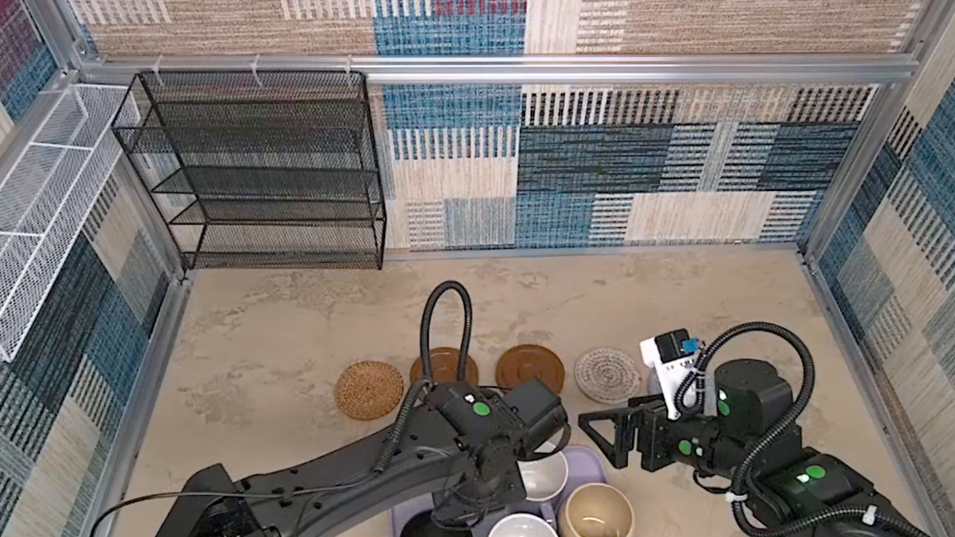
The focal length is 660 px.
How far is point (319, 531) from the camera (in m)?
0.484
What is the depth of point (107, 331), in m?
1.040
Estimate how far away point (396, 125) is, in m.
1.066
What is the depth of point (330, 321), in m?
1.141
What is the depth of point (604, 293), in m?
1.186
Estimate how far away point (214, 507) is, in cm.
48.8
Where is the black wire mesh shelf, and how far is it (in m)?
(240, 165), 1.111 m
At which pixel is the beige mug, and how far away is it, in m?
(597, 519), 0.893 m
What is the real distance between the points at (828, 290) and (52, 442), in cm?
128.2
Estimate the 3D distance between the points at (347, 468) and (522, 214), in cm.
78.9
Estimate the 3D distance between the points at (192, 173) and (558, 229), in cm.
64.4
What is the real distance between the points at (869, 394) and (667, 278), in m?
0.374
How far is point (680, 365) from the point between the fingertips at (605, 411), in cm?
12.7
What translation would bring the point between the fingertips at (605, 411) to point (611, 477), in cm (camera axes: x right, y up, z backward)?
3.6, -11.3, -13.8
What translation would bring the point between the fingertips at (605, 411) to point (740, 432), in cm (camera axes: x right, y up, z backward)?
9.4, 0.4, 17.0
